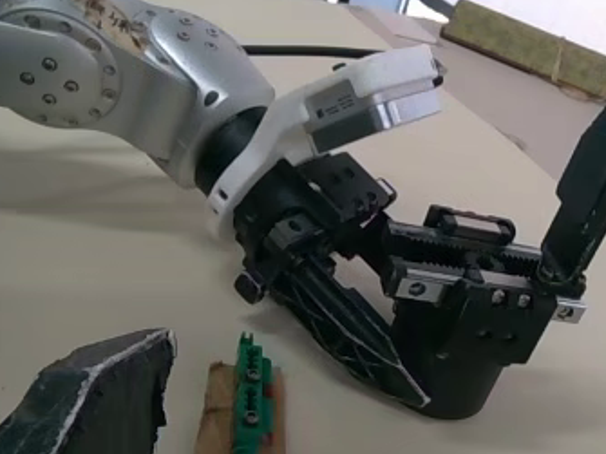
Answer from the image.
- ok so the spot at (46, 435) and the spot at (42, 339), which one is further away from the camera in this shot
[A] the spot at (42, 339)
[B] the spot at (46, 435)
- [A] the spot at (42, 339)
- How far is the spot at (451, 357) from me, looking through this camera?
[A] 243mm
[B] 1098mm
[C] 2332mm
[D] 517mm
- [A] 243mm
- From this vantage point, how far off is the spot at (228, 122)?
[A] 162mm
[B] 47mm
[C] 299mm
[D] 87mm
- [C] 299mm
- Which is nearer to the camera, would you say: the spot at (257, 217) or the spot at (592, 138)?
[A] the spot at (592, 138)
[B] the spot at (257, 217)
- [A] the spot at (592, 138)
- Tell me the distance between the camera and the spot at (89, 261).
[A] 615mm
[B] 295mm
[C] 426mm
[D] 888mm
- [B] 295mm
